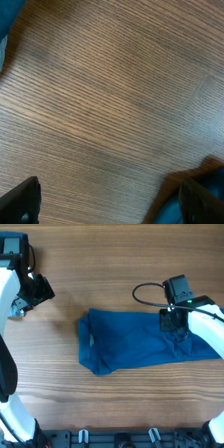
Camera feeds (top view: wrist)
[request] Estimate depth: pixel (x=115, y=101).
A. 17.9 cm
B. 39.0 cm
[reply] A
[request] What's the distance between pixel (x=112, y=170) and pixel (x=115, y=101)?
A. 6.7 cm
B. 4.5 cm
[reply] A
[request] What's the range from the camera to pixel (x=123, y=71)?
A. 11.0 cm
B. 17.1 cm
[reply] B
